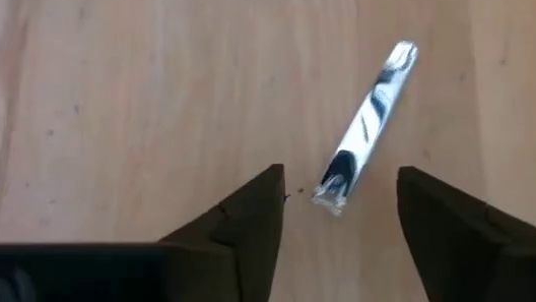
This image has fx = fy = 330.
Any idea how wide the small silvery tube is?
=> ~0.012 m
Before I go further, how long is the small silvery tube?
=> ~0.078 m
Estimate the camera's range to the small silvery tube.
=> ~0.132 m
